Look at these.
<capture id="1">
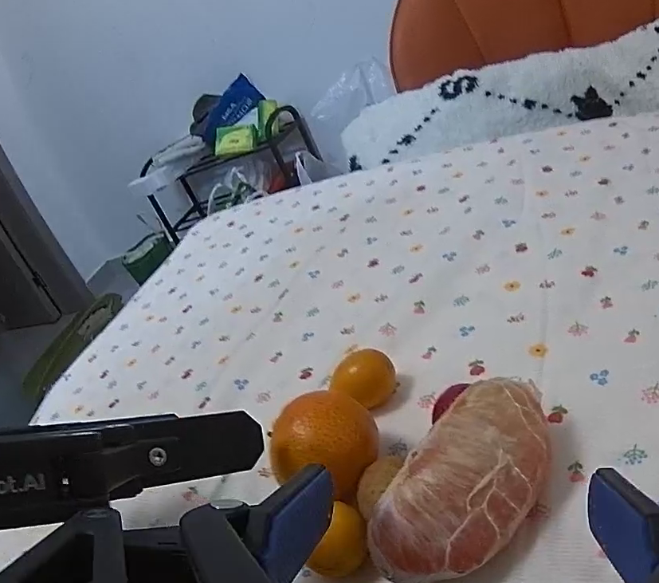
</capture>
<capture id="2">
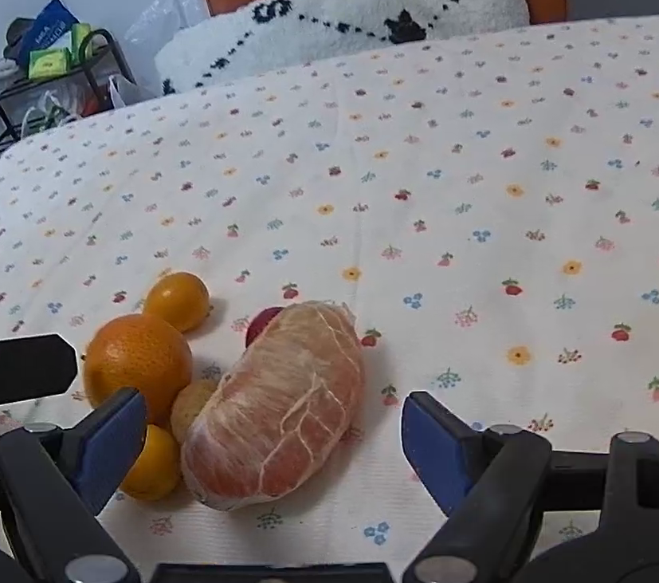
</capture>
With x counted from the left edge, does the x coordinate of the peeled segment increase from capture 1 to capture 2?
no
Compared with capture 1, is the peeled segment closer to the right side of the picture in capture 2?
no
